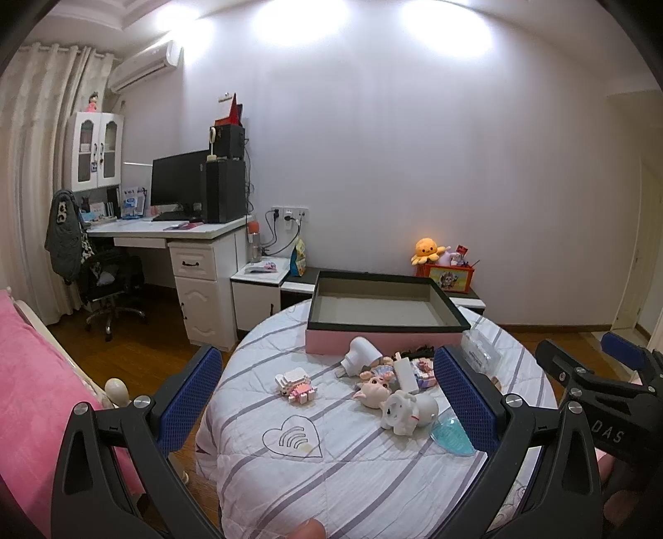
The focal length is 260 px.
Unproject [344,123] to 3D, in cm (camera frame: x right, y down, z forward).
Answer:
(11.8, -92.4, 138.1)

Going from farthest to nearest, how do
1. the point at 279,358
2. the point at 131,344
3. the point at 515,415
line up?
the point at 131,344, the point at 279,358, the point at 515,415

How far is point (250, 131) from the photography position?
4.801 ft

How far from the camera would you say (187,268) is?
1237 millimetres

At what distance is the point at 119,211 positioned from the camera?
5.785 feet

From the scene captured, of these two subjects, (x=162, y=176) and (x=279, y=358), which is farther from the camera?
(x=162, y=176)

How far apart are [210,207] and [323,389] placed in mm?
1301

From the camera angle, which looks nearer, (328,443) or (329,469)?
(329,469)

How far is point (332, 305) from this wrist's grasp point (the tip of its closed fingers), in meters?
0.430

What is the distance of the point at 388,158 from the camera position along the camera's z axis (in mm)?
1420

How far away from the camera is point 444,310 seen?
1.624 ft

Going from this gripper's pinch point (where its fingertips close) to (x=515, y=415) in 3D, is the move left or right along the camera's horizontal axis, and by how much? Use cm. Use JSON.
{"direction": "right", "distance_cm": 6.1}

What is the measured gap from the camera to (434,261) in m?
1.386

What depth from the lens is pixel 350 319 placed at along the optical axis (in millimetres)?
502

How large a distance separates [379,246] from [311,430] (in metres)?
1.444

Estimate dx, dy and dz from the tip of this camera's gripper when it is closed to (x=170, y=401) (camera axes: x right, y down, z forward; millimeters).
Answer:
(-52, 8, -64)

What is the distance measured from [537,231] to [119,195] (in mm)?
3533

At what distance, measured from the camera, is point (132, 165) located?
166.4 centimetres

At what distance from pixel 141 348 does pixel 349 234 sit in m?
1.573

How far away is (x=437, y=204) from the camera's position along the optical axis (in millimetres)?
1466

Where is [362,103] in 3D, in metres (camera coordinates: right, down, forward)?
(0.232, -1.052, 1.321)

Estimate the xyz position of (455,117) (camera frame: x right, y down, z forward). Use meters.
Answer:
(0.830, -0.998, 1.255)

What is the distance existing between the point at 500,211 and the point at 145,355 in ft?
8.196

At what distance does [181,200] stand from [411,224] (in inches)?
61.23

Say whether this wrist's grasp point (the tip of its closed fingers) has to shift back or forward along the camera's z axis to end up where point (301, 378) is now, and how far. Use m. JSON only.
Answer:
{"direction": "forward", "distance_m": 0.185}

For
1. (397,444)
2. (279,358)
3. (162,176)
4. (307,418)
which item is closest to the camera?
(397,444)

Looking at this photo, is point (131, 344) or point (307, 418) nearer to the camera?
point (307, 418)
